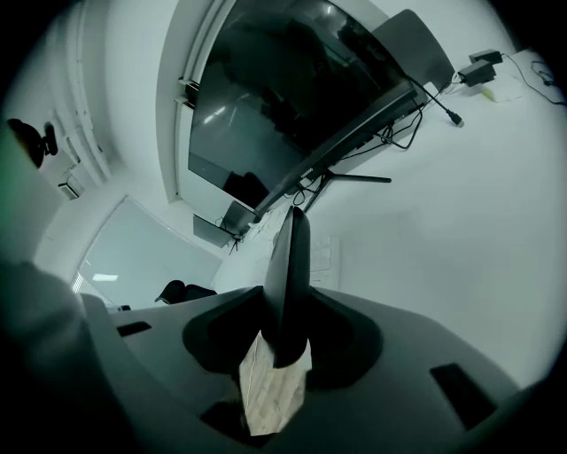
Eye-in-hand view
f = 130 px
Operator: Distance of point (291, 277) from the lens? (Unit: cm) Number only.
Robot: 7.5
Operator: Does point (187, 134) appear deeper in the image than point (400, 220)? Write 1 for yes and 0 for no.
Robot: 1
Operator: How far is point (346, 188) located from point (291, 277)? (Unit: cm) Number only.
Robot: 33.4
